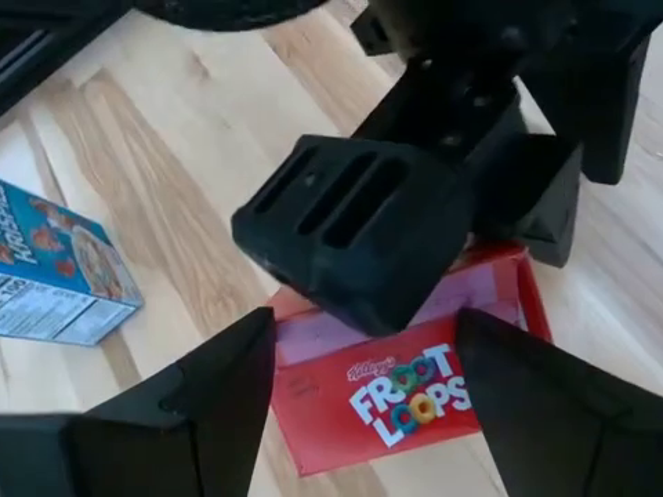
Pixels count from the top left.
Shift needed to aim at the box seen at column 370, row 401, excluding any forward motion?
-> right by 1 mm, down by 18 mm
